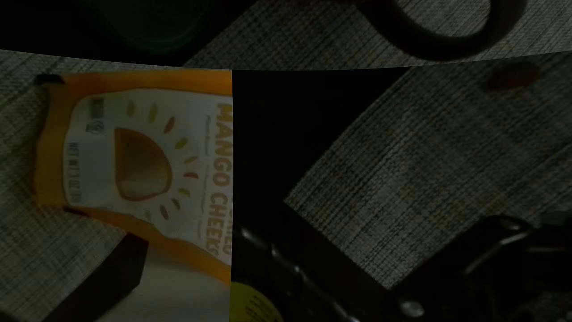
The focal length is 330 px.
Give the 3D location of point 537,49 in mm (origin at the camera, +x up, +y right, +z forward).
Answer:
(86, 191, 251)

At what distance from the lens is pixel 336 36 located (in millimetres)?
185

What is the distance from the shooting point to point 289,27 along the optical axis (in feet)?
0.567

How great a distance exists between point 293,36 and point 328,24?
0.022 m

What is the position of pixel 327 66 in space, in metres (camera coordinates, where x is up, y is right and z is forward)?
(0.054, 0.022, 0.186)

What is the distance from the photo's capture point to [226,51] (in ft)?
0.531

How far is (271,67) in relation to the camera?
0.568ft

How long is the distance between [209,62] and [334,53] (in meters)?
0.071

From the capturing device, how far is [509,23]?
0.388ft

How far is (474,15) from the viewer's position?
21.5cm

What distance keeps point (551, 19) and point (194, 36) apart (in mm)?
270

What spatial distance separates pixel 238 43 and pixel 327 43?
0.051m

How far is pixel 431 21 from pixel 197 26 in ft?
0.477

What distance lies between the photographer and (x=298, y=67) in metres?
0.179

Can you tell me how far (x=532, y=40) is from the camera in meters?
0.248

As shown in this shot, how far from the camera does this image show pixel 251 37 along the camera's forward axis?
0.545 feet

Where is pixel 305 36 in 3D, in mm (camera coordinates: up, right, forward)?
(68, 10, 177)
